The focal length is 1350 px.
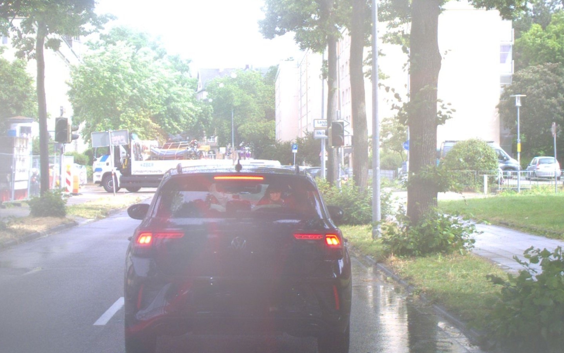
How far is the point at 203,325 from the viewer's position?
9.76 m

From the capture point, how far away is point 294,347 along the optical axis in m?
9.86

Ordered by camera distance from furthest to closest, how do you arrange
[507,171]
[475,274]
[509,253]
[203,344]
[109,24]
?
1. [507,171]
2. [109,24]
3. [509,253]
4. [475,274]
5. [203,344]

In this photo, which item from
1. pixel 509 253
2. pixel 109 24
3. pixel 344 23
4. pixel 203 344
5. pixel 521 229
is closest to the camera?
pixel 203 344

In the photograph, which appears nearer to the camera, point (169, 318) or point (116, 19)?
point (169, 318)

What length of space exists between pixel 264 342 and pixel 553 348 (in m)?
2.13

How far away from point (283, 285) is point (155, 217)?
1.06m

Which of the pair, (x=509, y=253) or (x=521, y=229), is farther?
(x=521, y=229)

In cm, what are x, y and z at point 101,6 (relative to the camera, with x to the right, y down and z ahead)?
(-411, -384, 3057)

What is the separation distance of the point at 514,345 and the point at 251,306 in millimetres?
1982

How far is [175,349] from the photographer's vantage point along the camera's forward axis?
31.9 feet

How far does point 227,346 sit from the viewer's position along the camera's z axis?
386 inches

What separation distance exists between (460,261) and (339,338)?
10964 mm

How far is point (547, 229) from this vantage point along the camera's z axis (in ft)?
95.2

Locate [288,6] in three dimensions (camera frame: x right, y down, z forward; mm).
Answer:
(210, -5507, 44089)

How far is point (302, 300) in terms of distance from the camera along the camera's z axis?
32.3ft

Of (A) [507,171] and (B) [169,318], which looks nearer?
(B) [169,318]

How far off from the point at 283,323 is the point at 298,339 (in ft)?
0.56

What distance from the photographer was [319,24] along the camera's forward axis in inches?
1850

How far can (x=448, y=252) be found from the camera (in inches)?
844

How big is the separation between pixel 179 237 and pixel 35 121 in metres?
65.2

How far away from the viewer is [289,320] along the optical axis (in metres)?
9.77

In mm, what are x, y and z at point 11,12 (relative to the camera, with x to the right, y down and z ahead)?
(-5866, -3534, 29160)
